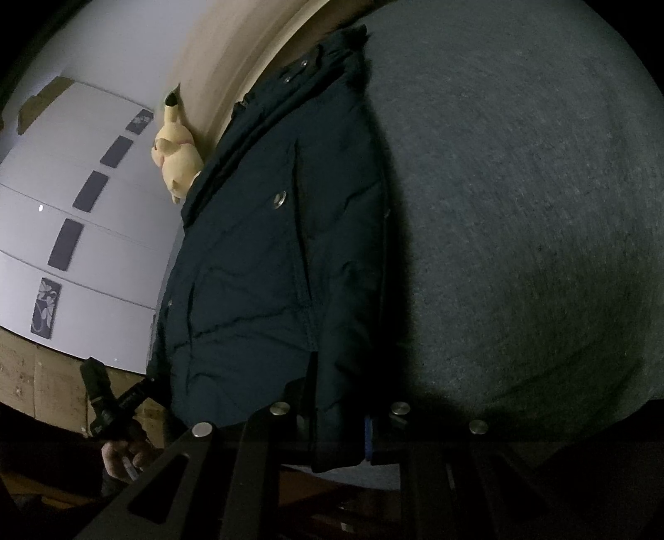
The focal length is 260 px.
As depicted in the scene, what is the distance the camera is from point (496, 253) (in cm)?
11.2

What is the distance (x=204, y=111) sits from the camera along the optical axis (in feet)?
1.916

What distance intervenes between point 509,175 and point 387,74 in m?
0.204

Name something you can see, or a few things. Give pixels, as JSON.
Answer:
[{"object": "jacket", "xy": [265, 266]}, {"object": "white wardrobe", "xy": [83, 199]}]

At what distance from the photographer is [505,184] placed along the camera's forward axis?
113mm

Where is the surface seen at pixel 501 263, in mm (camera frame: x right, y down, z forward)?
(83, -14, 109)

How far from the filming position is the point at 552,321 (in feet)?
0.280

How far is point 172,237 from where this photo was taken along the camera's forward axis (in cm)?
140.9

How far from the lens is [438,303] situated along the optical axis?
128 mm

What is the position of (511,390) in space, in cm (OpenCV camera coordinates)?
(8.0, 4.5, 9.1)

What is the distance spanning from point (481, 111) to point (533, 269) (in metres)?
0.120

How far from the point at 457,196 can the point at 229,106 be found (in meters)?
0.787

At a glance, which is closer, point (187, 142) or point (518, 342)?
point (518, 342)

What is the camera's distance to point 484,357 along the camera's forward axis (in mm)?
105

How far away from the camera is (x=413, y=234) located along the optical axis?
14.9cm

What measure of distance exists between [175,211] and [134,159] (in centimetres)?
54.9

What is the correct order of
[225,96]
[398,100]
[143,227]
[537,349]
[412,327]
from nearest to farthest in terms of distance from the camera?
1. [537,349]
2. [412,327]
3. [398,100]
4. [225,96]
5. [143,227]

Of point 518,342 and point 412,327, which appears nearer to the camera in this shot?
point 518,342
